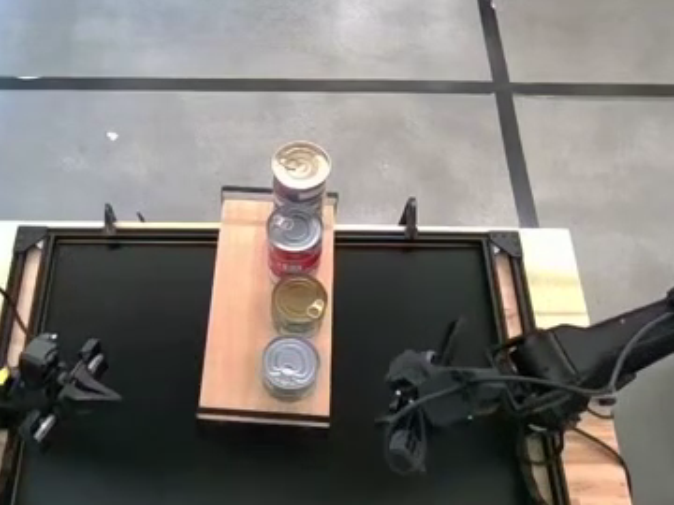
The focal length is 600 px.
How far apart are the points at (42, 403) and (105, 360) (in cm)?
12.0
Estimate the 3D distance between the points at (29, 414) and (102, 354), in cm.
15.8
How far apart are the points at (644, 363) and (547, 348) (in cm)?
25.1
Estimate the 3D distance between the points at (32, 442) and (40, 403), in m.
0.07
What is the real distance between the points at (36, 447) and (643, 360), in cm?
79.4
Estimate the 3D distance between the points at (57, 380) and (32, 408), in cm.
7.0
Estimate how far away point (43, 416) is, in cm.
77.6
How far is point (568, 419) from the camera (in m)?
0.91
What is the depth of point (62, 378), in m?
0.82
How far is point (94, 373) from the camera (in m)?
0.88
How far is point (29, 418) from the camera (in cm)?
73.8
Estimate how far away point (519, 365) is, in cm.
65.6
